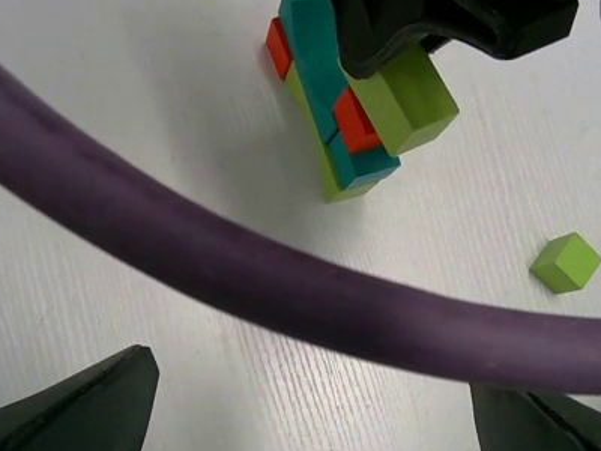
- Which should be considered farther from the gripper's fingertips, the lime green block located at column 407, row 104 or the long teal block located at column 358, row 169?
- the long teal block
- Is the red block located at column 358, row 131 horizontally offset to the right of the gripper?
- yes
